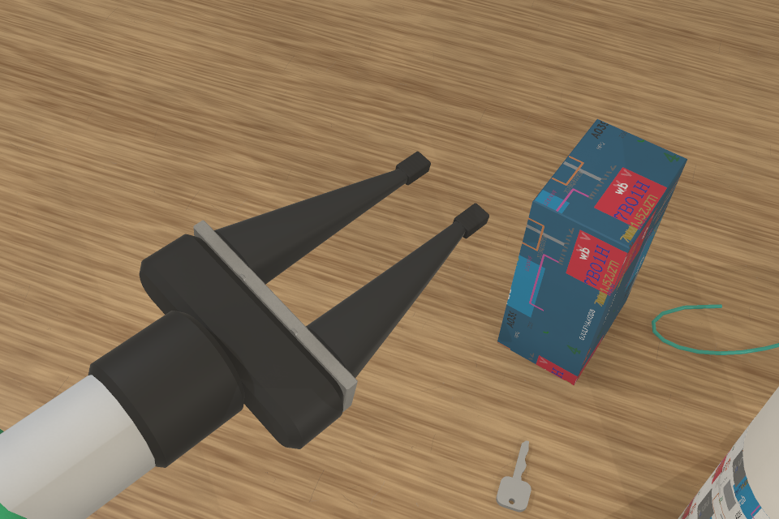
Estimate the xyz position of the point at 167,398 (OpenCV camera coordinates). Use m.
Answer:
(-0.083, 0.052, 0.328)

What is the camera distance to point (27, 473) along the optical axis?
30.6 centimetres

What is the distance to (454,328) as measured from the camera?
2.132 ft

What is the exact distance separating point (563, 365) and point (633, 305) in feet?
0.311

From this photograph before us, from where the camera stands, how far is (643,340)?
2.134 ft

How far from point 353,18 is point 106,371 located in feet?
2.054

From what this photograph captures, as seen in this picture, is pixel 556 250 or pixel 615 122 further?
pixel 615 122

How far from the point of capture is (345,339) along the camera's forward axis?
0.362 metres

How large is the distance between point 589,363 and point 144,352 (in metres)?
0.387

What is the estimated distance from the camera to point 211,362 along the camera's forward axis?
338 mm

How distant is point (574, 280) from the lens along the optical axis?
0.549 metres

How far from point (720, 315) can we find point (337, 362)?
414 millimetres

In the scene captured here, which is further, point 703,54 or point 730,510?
point 703,54

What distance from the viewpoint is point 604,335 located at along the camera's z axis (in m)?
0.649

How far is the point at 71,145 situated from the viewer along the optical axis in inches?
29.62

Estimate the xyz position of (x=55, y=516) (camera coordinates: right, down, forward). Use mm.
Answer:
(-119, 92, 311)

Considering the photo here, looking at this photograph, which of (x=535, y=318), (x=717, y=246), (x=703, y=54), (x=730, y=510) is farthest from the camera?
(x=703, y=54)
